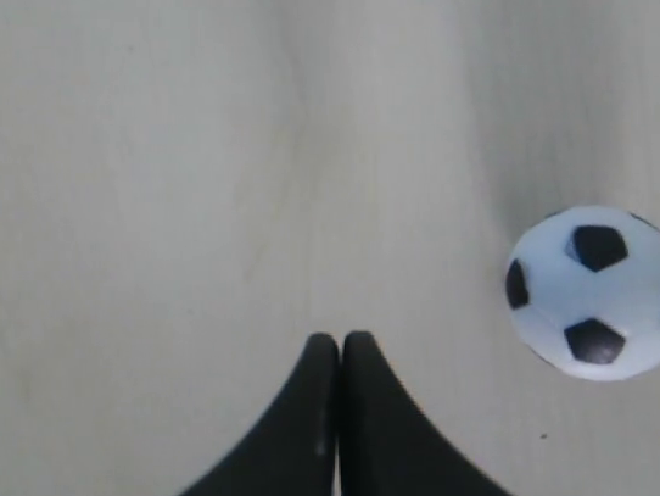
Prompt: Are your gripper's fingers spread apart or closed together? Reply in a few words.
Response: Closed together, or nearly so.

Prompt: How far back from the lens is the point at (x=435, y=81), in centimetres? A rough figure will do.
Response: 14

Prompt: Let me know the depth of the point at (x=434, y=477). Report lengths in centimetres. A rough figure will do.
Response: 7

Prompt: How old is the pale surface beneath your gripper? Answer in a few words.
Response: Can't tell from the photo.

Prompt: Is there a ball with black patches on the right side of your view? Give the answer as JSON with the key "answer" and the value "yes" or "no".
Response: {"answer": "yes"}

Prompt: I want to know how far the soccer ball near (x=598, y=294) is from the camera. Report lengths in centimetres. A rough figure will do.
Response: 11

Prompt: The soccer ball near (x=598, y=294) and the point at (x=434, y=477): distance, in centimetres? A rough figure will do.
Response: 6

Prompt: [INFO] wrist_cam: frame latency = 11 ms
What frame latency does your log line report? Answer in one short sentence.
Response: The log reports a frame latency of 11 ms.

